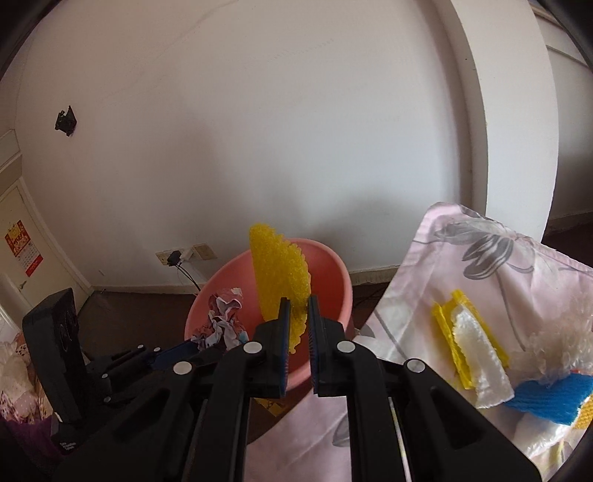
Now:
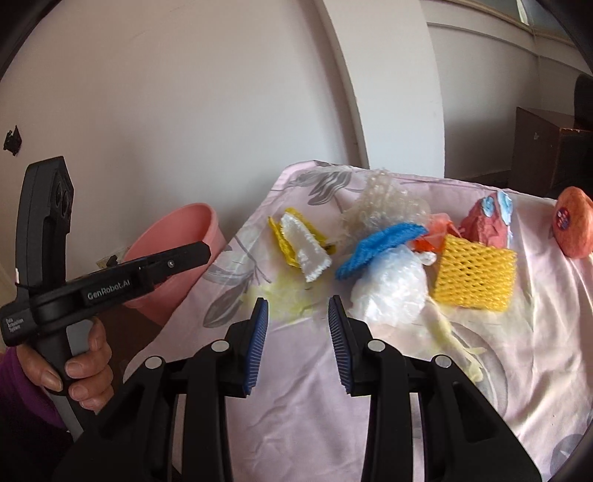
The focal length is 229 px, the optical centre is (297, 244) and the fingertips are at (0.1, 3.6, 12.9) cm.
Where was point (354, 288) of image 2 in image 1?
[521, 425]
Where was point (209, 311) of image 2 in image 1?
[341, 425]
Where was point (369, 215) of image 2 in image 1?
[571, 358]
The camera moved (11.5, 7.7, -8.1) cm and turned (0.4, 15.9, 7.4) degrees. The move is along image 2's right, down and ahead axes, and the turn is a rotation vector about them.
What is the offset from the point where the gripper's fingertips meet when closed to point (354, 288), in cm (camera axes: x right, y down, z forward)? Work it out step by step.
Match in image 1: (521, 425)
Lens distortion: too large to triangulate
Estimated depth ≈ 17.1 cm
Right of the camera ≈ 4.4 cm
Down from the camera ≈ 3.4 cm
From the fingertips = (right, down, depth) − fingertips = (4.4, 3.4, 17.1) − (0.1, 3.6, 12.9) = (4.3, -0.2, 4.2) cm
Is that point where the fingertips would close? no
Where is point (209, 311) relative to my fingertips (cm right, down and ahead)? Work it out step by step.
Match in image 1: (341, 425)
Lens distortion: too large to triangulate
Estimated depth ≈ 23.6 cm
Right of the camera ≈ -9.9 cm
Down from the camera ≈ 7.5 cm
From the fingertips = (right, down, depth) − fingertips = (-9.9, 7.5, 23.6) − (0.1, 3.6, 12.9) = (-10.0, 3.9, 10.7) cm
Is that point where the fingertips would close? no
